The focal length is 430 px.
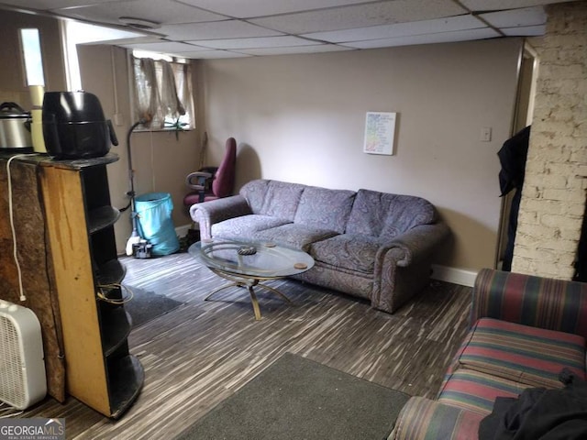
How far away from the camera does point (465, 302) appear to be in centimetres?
364

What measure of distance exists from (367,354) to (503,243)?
81.1 inches

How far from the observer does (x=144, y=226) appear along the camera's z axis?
4.55 m

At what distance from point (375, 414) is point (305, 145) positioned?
10.1ft

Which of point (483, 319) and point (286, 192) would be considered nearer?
point (483, 319)

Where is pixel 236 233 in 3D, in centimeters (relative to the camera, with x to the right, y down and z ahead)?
(-56, 13, 420)

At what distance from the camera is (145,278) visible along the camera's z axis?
403 cm

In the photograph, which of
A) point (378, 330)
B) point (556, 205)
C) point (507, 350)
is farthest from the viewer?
point (378, 330)

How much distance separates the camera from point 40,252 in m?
2.13

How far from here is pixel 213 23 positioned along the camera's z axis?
2930mm

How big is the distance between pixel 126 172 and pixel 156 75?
3.71ft

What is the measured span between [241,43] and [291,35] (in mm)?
677

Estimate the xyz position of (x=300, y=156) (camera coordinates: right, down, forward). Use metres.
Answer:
(0.08, -0.71, 4.77)

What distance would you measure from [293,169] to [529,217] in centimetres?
273

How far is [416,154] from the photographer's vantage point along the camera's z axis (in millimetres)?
4031

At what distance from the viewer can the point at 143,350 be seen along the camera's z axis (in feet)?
9.26

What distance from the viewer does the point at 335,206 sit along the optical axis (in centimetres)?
429

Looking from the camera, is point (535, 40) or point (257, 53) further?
point (257, 53)

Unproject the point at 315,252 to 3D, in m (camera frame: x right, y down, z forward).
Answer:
(0.19, 0.28, 3.73)

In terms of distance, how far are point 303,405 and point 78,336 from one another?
1.22 metres

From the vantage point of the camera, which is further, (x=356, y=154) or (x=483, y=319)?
(x=356, y=154)

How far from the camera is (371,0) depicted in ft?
7.47

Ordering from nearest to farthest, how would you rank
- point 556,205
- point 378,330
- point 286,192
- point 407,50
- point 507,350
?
1. point 507,350
2. point 556,205
3. point 378,330
4. point 407,50
5. point 286,192
